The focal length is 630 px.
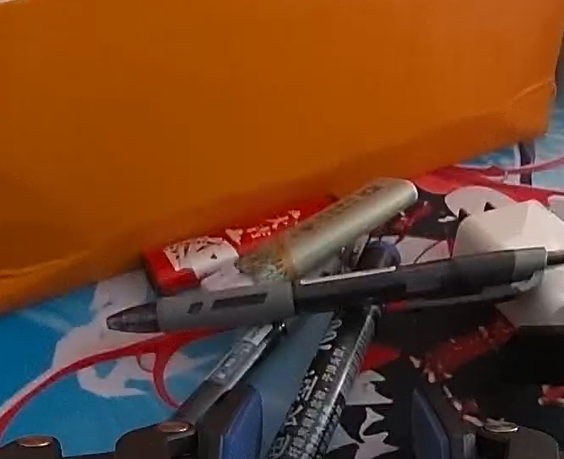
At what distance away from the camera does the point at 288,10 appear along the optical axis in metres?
0.196

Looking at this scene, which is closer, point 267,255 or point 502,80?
point 267,255

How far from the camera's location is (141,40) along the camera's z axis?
0.177m

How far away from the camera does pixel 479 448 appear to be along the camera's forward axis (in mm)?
96

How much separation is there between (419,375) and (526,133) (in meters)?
0.172

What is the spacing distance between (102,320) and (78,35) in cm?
9.2

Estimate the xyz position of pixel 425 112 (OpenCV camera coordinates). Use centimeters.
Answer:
(5.9, -4.9, 25.4)

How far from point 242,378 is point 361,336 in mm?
37

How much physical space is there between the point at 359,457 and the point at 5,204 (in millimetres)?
128

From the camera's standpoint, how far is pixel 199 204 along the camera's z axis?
218mm

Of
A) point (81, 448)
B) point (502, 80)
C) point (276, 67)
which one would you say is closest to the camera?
point (81, 448)

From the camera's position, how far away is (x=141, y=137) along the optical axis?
194 mm

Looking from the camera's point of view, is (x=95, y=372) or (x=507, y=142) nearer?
(x=95, y=372)

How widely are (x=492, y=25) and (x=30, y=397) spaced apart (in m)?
0.226

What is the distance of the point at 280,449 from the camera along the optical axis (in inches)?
5.60

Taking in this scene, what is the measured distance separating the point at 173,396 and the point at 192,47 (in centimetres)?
10.4

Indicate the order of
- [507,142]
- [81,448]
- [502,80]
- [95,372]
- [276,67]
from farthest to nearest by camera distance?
[507,142] → [502,80] → [276,67] → [95,372] → [81,448]

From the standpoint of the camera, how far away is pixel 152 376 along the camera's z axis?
18.4cm

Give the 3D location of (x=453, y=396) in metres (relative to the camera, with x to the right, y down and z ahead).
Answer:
(0.050, 0.049, 0.177)

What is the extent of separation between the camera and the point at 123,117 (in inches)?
7.37

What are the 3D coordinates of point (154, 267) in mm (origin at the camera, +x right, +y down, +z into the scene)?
(-43, 13, 209)

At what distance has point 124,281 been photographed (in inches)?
8.61

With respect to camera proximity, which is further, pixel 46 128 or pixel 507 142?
pixel 507 142
